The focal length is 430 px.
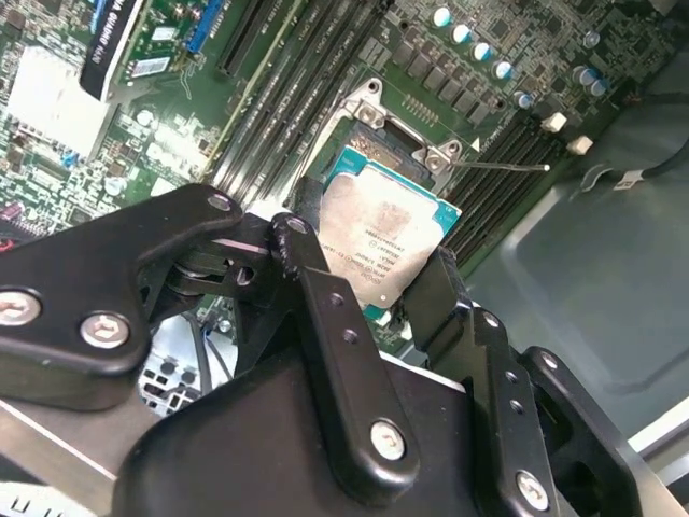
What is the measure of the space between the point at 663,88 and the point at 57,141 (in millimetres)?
325

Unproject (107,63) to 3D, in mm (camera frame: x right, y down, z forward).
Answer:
(-87, -71, 155)

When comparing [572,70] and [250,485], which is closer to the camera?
[250,485]

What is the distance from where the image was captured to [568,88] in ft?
0.746

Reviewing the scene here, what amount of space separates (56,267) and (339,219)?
0.087 metres

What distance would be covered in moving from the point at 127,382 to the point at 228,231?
0.048 metres

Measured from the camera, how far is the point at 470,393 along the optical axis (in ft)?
0.301

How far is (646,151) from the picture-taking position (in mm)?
205

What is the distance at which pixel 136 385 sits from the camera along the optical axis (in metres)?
0.063

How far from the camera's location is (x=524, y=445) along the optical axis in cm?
7.6

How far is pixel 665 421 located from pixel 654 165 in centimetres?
12.4

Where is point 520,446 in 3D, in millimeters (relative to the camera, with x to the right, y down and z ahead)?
(32, 34, 75)

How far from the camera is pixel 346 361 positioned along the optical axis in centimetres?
7.1

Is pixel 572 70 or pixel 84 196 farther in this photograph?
pixel 84 196

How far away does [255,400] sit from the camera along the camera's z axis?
0.213 ft

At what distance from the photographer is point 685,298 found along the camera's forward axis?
14.8 centimetres

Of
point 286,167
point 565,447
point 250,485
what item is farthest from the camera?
point 286,167
